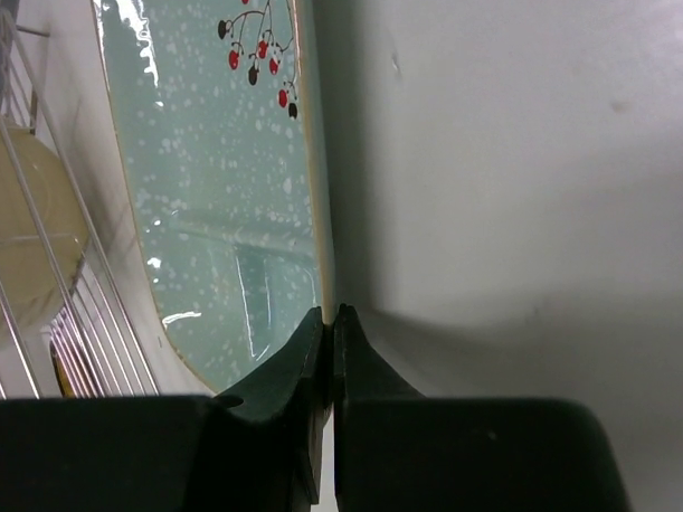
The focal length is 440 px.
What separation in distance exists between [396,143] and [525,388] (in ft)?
0.25

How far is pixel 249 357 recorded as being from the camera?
187mm

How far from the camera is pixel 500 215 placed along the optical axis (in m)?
0.11

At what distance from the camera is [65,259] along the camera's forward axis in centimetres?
28.9

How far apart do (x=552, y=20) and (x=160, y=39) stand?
15.3 cm

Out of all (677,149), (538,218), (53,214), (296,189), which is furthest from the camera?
(53,214)

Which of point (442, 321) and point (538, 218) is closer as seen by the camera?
point (538, 218)

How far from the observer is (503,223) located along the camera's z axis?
109 millimetres

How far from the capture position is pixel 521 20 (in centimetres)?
9.5

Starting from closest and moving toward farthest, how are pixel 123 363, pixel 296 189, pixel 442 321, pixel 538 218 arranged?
pixel 538 218 → pixel 442 321 → pixel 296 189 → pixel 123 363

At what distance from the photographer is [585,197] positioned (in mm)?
95

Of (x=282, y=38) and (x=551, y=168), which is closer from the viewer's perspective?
(x=551, y=168)

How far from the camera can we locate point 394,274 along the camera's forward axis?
5.47 inches

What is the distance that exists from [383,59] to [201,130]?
0.291 ft

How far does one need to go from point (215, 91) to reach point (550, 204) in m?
0.13

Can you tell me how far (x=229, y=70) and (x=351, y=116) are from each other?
0.185 ft

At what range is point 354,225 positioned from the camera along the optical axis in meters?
0.15

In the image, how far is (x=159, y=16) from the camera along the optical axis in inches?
6.95

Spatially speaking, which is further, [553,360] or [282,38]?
[282,38]

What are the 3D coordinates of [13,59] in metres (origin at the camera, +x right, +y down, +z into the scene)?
(-0.315, -0.189, 0.428)

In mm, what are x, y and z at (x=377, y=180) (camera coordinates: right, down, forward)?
(11, -23, 135)

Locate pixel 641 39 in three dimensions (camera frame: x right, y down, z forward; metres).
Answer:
(0.056, -0.041, 0.081)

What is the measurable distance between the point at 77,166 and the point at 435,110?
0.35 meters
